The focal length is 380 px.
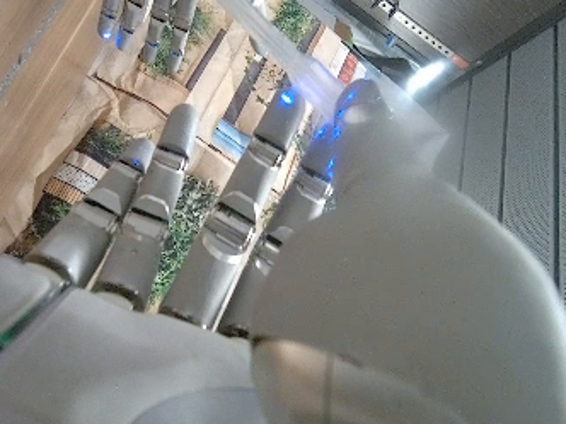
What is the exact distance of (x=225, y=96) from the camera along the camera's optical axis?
819mm

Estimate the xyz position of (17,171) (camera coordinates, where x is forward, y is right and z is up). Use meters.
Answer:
(0.511, -0.404, 0.059)

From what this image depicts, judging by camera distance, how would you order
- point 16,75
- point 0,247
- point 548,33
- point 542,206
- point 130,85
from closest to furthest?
1. point 16,75
2. point 0,247
3. point 130,85
4. point 542,206
5. point 548,33

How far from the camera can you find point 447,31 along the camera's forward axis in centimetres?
217.4

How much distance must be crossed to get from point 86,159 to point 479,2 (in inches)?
79.99

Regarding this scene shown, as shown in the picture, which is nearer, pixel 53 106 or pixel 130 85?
pixel 53 106

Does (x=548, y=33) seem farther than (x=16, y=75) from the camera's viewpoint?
Yes

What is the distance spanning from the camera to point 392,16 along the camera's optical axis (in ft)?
7.066

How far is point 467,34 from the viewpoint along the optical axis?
2.168 meters

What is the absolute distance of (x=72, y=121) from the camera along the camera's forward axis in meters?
0.639

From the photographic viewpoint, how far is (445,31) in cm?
217.6

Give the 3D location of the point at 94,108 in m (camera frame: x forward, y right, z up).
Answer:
(0.666, -0.359, 0.183)

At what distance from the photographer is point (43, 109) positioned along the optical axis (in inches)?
20.19

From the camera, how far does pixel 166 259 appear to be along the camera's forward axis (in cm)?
65.8

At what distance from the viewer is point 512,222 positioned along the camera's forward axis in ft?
5.705

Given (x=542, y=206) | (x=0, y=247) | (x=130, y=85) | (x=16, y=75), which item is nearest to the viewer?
(x=16, y=75)

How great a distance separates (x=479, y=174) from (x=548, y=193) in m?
0.347

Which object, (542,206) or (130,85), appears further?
(542,206)

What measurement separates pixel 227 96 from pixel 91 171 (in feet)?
1.105

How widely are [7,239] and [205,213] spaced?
1.144 feet

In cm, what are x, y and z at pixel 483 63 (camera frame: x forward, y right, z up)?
(227.4, 101.4, 72.0)

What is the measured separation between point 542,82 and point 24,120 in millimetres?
2121

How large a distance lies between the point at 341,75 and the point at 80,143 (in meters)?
0.674
